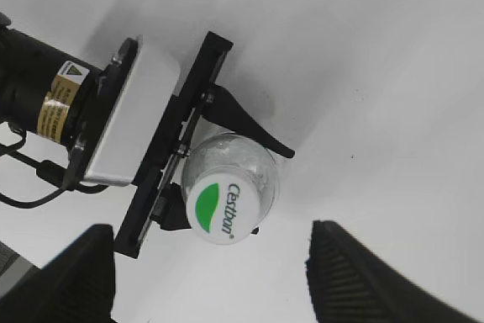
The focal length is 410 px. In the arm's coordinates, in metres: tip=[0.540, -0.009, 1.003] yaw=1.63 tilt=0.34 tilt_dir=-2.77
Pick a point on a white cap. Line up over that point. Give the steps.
White cap: pixel (222, 203)
Going straight down, the gripper lands at: (224, 216)
Offset right in the picture ≈ -0.001 m
Offset up in the picture ≈ 0.005 m
Picture right, in the arm's axes = (cos(yaw), sin(yaw)) = (cos(1.63), sin(1.63)) = (-0.059, 0.998)
Picture up, in the arm's axes = (-sin(yaw), cos(yaw)) = (-0.998, -0.059)
Move = offset right × picture right + offset up × picture up = -0.001 × (-0.059, 0.998) + 0.005 × (-0.998, -0.059) = (-0.005, -0.001) m
Target = tip + move = (0.540, -0.009) + (-0.005, -0.001) = (0.535, -0.010) m
Length of the move = √((-0.005)² + (-0.001)²) = 0.005 m
Already lined up (within 0.02 m)? 0.005 < 0.02, so yes
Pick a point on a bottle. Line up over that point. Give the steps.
Bottle: pixel (229, 173)
Going straight down, the gripper lands at: (224, 216)
Offset right in the picture ≈ 0.002 m
Offset up in the picture ≈ 0.017 m
Picture right, in the arm's axes = (cos(yaw), sin(yaw)) = (cos(1.63), sin(1.63)) = (-0.059, 0.998)
Picture up, in the arm's axes = (-sin(yaw), cos(yaw)) = (-0.998, -0.059)
Move = offset right × picture right + offset up × picture up = 0.002 × (-0.059, 0.998) + 0.017 × (-0.998, -0.059) = (-0.017, 0.001) m
Target = tip + move = (0.540, -0.009) + (-0.017, 0.001) = (0.523, -0.008) m
Length of the move = √((-0.017)² + 0.001²) = 0.017 m
Already lined up (within 0.02 m)? 0.017 < 0.02, so yes
